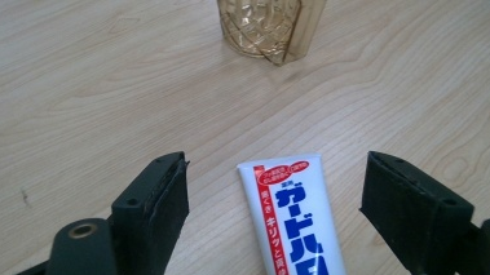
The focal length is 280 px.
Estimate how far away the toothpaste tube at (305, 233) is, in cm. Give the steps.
Real size ≈ 4.6 cm
Edges: (260, 244), (332, 228)
Size in the image = √((332 - 260)² + (244 - 228)²) = 74 px
Distance = focal length · real size / size in the image = 280 · 4.6 / 74 = 17.4 cm
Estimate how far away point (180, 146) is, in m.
0.218
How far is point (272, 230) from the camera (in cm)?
17.3
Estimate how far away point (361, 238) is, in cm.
19.0
